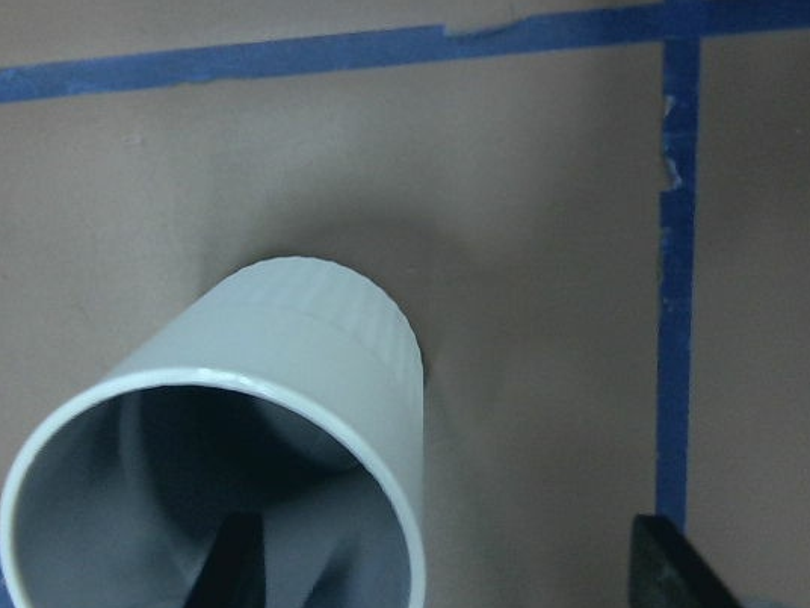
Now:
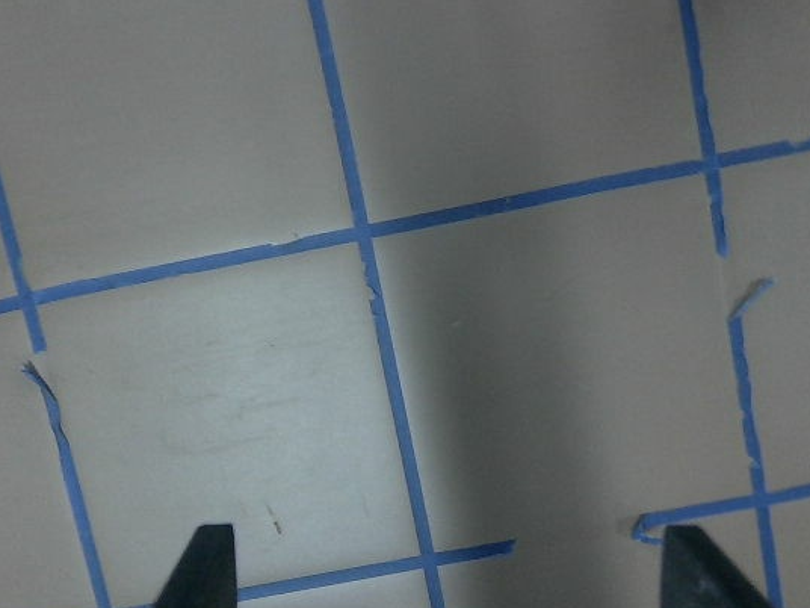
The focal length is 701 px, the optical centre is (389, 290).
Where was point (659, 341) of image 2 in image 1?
out of view
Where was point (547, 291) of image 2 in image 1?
out of view
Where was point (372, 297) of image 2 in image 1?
[669, 183]
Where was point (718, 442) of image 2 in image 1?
out of view
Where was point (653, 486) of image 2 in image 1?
out of view
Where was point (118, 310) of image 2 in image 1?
[69, 149]
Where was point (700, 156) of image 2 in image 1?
out of view
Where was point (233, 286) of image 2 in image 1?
[339, 120]
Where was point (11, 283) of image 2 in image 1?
out of view
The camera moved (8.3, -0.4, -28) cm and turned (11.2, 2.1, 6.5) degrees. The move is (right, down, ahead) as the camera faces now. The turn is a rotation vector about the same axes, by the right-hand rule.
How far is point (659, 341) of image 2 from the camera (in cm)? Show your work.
Match in image 1: out of view, so can't triangulate
Depth ~ 48.9 cm
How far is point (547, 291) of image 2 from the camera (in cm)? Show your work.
Match in image 1: out of view, so can't triangulate
Depth ~ 48.6 cm
